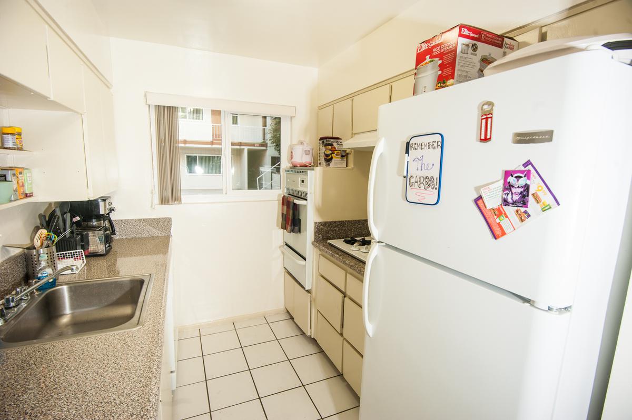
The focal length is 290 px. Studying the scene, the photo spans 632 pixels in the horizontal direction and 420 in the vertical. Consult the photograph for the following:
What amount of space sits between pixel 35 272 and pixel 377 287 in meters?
1.72

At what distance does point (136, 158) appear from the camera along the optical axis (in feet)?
8.03

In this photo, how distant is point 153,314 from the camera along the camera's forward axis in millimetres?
1223

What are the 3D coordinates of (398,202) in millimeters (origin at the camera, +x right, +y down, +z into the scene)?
(311, -27, 1101)

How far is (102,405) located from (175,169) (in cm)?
212

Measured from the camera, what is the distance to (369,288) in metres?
1.29

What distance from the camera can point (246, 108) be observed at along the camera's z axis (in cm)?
269

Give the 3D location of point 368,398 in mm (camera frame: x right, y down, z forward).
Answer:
(247, 880, 1360)

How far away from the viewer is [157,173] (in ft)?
8.32

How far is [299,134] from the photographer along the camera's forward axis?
2.98 meters

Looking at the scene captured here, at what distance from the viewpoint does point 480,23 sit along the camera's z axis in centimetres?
139

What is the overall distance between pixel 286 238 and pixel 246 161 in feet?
2.84

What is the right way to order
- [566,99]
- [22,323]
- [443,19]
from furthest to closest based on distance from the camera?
1. [443,19]
2. [22,323]
3. [566,99]

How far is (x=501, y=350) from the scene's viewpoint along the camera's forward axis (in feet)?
2.52

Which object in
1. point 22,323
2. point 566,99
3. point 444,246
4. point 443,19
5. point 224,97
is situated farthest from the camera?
point 224,97

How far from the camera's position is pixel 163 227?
8.40 ft

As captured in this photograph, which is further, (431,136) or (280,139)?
(280,139)

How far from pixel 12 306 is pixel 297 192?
71.9 inches

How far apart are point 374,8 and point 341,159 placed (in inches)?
42.7

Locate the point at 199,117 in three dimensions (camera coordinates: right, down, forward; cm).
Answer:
(-107, -85, 267)

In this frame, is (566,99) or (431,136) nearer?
(566,99)

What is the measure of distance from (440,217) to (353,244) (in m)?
1.36

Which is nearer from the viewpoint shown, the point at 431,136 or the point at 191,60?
the point at 431,136
